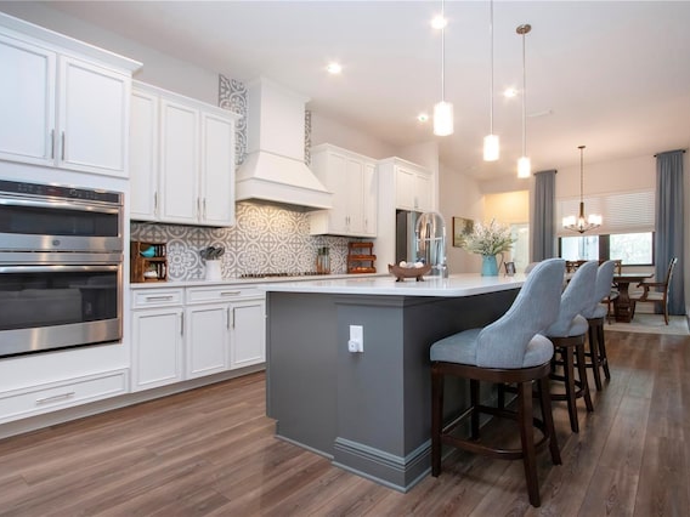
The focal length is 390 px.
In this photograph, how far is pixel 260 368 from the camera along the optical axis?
12.9 feet

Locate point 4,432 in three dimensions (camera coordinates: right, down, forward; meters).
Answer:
(-2.04, 1.04, 2.43)

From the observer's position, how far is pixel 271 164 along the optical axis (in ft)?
13.7

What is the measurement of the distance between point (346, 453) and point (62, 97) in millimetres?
2797

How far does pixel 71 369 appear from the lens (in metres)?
2.61

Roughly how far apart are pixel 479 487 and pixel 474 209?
806 cm

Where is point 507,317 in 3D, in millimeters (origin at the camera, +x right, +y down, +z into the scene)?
(688, 250, 1650)

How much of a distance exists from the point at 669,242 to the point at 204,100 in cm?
801

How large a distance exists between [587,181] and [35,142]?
8827 mm

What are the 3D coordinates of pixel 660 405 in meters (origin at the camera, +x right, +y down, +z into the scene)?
(2.20, 1.03, 2.68)

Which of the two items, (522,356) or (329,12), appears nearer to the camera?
(522,356)

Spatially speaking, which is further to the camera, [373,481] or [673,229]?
[673,229]

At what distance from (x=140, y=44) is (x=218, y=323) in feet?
8.44

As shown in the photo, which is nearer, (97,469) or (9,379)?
(97,469)

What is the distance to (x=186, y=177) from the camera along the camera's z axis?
3.50 metres

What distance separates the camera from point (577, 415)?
2.54 meters

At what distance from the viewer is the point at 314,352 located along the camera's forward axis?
2.18 m

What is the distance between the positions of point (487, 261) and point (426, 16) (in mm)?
2035

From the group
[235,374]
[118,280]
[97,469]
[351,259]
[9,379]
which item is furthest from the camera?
[351,259]

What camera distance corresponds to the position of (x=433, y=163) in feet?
21.0

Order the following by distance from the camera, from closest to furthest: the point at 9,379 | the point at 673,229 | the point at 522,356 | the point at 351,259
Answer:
1. the point at 522,356
2. the point at 9,379
3. the point at 351,259
4. the point at 673,229

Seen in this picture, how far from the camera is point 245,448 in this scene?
2216 mm

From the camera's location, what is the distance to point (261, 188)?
3.97 meters
